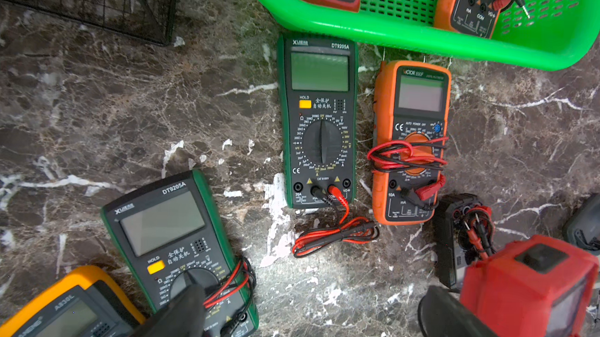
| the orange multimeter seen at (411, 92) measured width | 8.0cm |
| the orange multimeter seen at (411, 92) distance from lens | 25.3cm |
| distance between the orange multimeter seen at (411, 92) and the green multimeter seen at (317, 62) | 10.7cm |
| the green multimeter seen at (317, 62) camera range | 24.0cm |
